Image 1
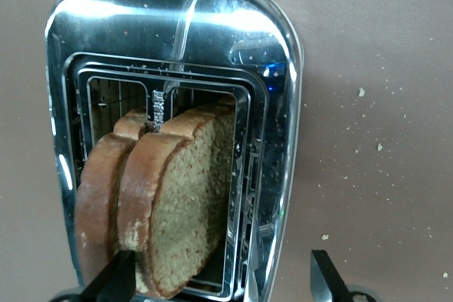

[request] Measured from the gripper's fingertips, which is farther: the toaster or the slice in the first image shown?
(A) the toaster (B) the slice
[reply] A
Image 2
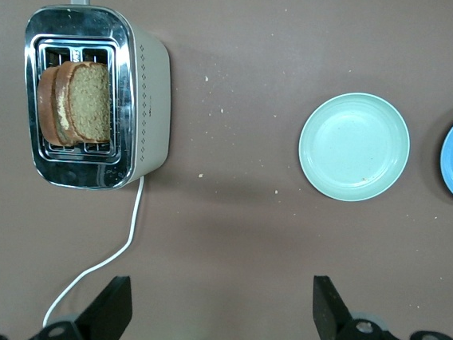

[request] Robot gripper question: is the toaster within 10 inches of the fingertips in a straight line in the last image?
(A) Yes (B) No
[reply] B
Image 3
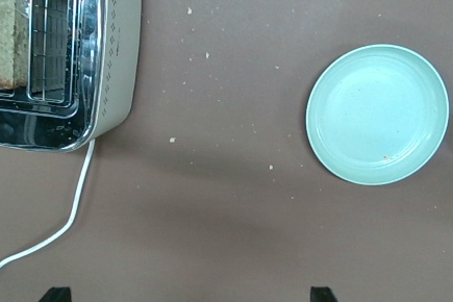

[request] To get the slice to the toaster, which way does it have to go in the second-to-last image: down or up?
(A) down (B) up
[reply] B
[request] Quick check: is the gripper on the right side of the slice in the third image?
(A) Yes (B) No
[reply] A
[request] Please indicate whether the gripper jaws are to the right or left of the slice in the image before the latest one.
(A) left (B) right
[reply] B
